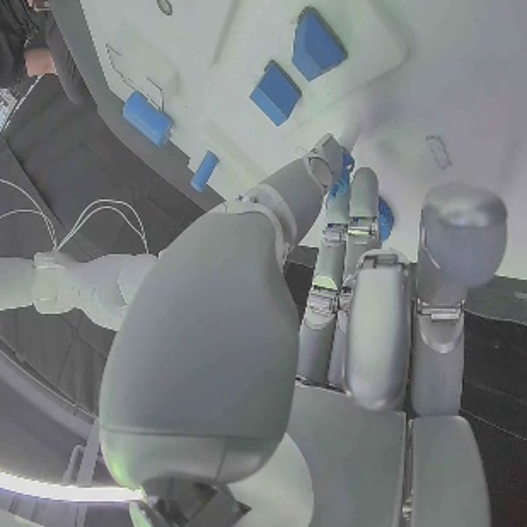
What depth does the camera see the small blue block seen at (x=275, y=94) at? In cm, please.
Answer:
11 centimetres.
What does the small blue block seen at (x=275, y=94) measure across? In cm, please.
Answer:
2 centimetres.
